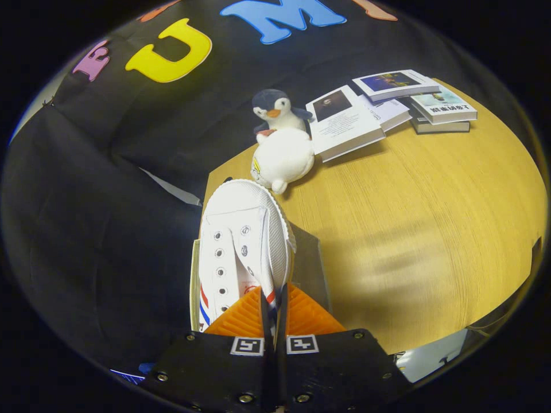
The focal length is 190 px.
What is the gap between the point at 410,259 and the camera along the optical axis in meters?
0.25

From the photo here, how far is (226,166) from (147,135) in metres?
0.44

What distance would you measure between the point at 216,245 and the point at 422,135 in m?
0.49

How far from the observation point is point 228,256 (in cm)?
14.9

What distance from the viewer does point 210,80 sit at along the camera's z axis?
19.84 inches

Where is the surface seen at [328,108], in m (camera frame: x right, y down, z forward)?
(0.149, -0.322, 0.453)

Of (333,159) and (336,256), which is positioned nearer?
(336,256)

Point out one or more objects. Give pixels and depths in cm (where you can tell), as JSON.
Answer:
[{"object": "white canvas shoe", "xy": [239, 240], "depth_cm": 15.1}, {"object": "pale-walled container", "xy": [189, 275]}, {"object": "white plush toy", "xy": [283, 157], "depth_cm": 42.3}, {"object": "table", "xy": [417, 230], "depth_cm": 26.7}, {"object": "grey panel", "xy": [307, 257], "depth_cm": 29.7}, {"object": "penguin toy", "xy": [278, 111], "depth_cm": 43.1}]

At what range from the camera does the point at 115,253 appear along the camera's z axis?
1.932ft

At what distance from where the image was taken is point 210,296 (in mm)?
137

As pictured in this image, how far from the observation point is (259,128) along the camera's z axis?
522mm

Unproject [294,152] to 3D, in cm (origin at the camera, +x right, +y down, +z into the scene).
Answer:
(4.3, -14.3, 41.9)

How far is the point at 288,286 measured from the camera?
0.431 feet

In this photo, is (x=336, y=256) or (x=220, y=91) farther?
(x=220, y=91)

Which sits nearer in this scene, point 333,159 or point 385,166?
point 385,166

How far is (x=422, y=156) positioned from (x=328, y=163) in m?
0.24

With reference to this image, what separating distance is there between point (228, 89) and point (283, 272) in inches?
28.19

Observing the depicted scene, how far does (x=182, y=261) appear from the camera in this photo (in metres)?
0.86
